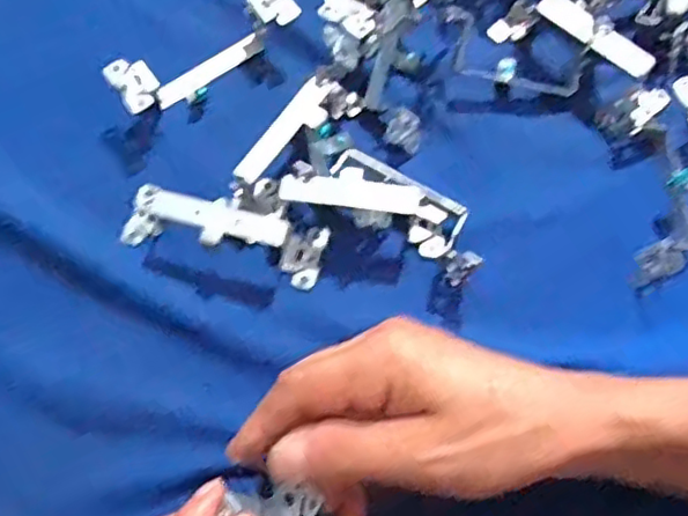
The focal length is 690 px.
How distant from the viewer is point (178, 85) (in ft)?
1.302

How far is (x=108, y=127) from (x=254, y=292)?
0.128m

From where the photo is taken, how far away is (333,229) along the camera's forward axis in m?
0.375

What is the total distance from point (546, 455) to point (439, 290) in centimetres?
11.5

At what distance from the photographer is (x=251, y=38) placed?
1.332 feet

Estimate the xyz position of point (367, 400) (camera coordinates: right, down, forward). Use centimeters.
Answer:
(0.9, 5.7, 27.7)

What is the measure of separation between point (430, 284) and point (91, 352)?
0.586ft

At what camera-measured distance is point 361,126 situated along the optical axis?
1.300 ft

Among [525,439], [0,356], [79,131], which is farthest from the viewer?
[79,131]

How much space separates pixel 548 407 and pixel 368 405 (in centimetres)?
7.2

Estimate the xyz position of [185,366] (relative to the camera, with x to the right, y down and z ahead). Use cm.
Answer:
(-8.1, 5.5, 35.2)

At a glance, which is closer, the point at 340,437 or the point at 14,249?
the point at 340,437

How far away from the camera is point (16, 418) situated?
34.5 centimetres

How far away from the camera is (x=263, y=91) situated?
404 mm

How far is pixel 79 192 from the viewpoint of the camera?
376 mm

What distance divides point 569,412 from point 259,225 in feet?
0.548

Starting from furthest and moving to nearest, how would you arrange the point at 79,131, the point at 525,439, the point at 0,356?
the point at 79,131
the point at 0,356
the point at 525,439

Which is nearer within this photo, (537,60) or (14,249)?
(14,249)

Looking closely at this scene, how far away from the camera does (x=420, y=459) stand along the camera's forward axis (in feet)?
0.880

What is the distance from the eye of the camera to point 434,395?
0.272 m

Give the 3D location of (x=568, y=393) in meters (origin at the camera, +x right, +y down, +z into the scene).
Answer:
(0.092, 0.056, 0.285)

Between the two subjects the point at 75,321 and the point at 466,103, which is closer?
the point at 75,321

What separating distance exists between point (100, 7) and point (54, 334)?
0.658 ft
